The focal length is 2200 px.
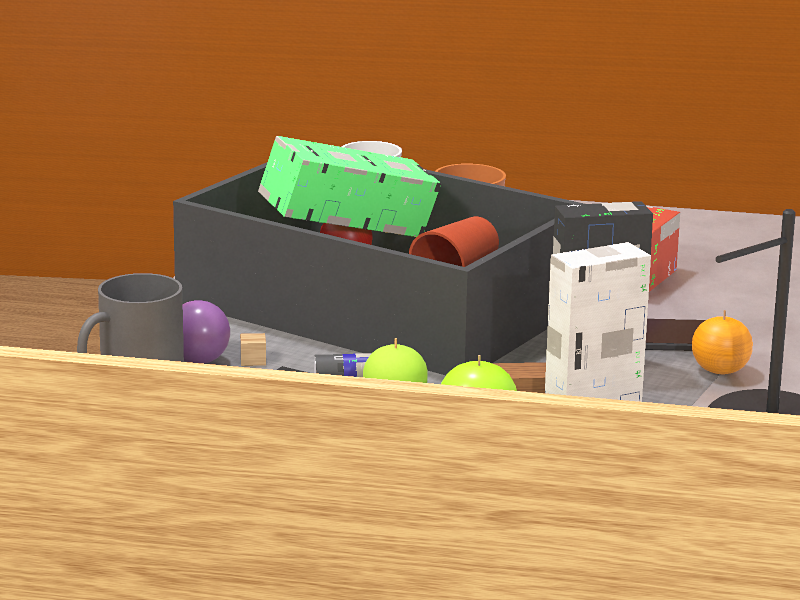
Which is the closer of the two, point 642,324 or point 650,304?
point 642,324

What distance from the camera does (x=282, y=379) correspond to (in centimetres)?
176.3

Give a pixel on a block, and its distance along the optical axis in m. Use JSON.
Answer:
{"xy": [253, 349], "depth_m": 2.291}

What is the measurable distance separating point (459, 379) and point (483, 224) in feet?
1.104

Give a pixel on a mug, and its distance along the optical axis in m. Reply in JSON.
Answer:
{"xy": [138, 318], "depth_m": 2.176}

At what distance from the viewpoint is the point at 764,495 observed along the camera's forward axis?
1721mm

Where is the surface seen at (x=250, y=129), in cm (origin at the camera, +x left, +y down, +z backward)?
(33.3, -38.0, -490.2)

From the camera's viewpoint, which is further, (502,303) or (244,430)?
(502,303)

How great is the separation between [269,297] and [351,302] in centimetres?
10.9

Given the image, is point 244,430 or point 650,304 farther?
point 650,304

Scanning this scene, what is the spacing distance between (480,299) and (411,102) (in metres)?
2.623

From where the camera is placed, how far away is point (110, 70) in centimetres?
487.9

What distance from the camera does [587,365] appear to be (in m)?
2.142

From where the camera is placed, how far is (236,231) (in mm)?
2382

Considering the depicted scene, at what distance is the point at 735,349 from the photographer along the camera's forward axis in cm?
226.6

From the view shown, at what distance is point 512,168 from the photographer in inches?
192.35

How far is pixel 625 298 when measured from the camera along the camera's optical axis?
2.136 m

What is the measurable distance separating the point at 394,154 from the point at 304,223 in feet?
0.449

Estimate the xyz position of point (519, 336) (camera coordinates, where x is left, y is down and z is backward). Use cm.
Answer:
(-12.8, 3.9, -235.5)
